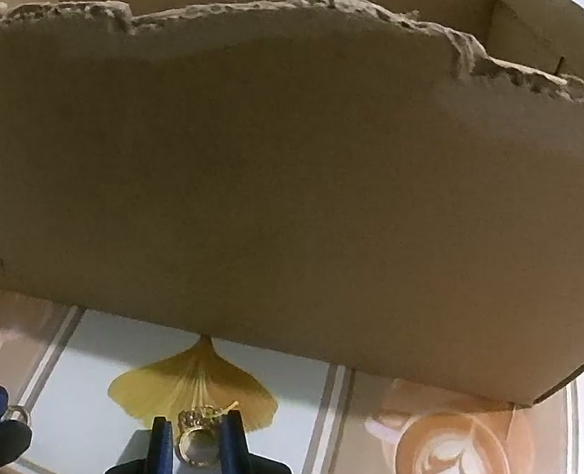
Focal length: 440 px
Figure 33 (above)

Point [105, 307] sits 13.9 cm from the camera.
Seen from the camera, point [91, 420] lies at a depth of 11.5 cm.
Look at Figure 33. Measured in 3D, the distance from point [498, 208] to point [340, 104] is 3.8 cm.
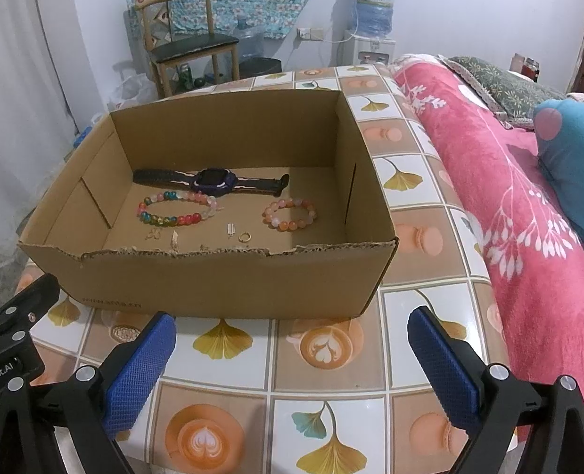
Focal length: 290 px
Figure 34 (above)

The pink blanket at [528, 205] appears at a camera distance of 29.0 cm.
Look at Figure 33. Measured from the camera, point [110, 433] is 11.3 cm away.
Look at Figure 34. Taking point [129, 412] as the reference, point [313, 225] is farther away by 25.4 cm.
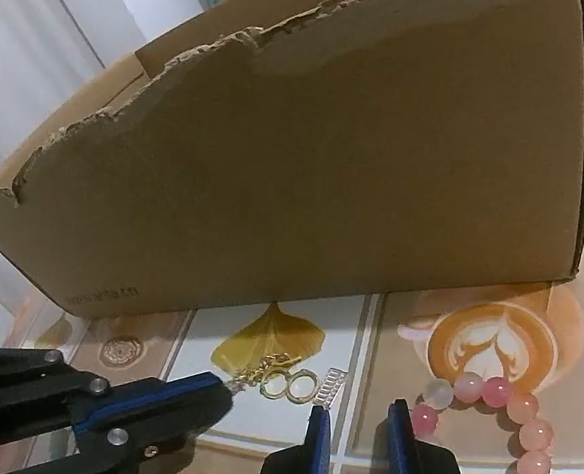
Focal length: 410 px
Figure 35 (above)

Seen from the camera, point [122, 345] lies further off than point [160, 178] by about 7.4 cm.
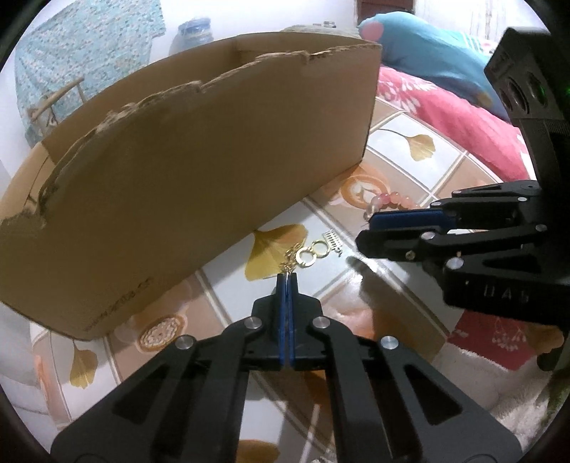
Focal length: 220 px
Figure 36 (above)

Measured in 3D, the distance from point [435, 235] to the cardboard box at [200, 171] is 11.4 cm.
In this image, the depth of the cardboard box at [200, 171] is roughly 9.1 cm.
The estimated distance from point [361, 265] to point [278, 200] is 7.0 cm.
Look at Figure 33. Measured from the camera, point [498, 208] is 8.2 cm away.
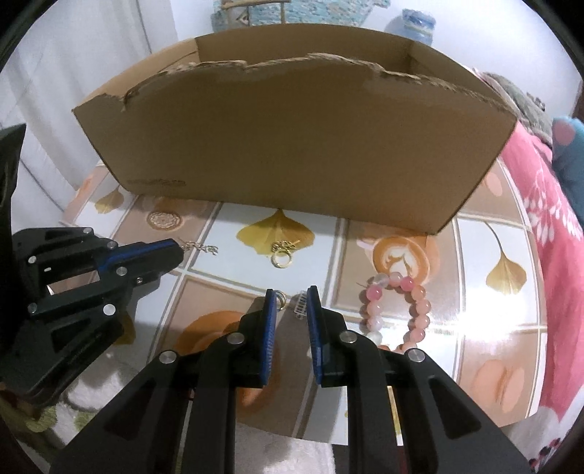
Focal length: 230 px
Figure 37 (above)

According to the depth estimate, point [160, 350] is 11.3 cm from the camera.
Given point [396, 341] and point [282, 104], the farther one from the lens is point [396, 341].
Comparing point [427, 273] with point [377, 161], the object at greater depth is point [427, 273].
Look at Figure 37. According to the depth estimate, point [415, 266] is 13.7 cm from the camera.
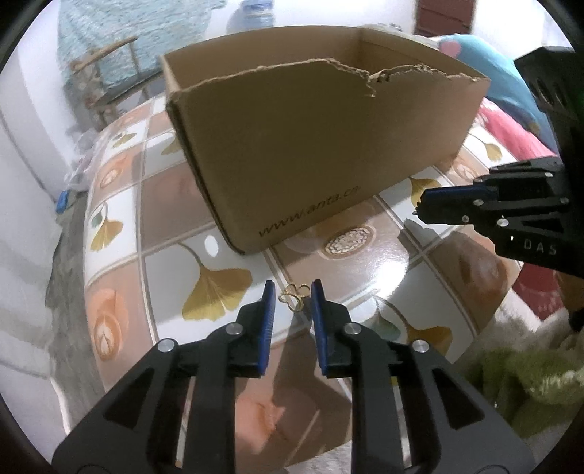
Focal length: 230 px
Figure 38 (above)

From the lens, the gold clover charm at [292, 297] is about 13.1 cm away.
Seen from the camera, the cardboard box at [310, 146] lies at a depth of 9.6 cm.
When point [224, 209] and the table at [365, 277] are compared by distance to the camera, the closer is point [224, 209].
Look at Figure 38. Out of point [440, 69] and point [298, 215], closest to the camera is point [298, 215].
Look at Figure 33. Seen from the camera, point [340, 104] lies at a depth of 7.3 cm.
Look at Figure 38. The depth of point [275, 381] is 10.3 cm.
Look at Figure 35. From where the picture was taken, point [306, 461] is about 8.4 cm away.
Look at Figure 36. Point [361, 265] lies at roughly 13.3 cm from the camera.
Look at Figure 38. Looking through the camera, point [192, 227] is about 16.2 cm away.
